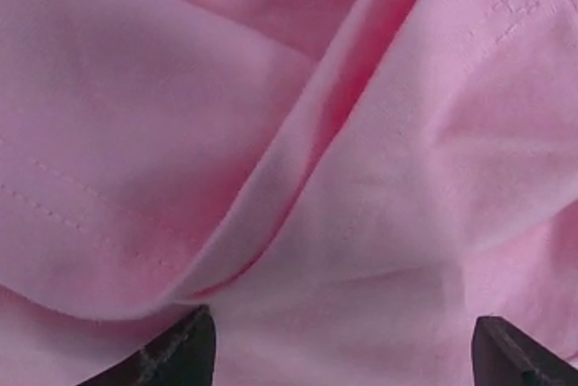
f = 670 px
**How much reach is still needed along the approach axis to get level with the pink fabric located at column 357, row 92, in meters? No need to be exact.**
Close to 0.03 meters.

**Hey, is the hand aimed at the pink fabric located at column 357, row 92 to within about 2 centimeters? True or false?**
False

